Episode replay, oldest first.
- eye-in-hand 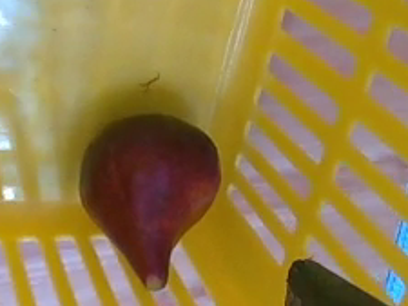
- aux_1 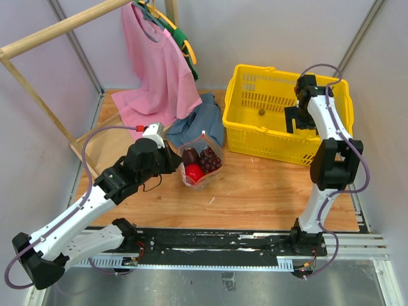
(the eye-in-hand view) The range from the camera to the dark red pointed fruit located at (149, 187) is 9.4 inches.
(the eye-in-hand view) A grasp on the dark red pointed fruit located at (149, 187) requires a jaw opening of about 1.9 inches.
